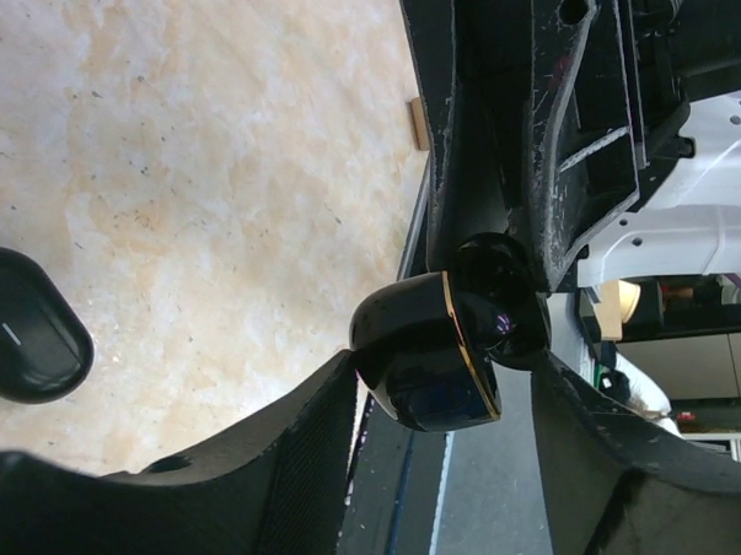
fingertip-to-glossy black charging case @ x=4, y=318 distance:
0.176 metres
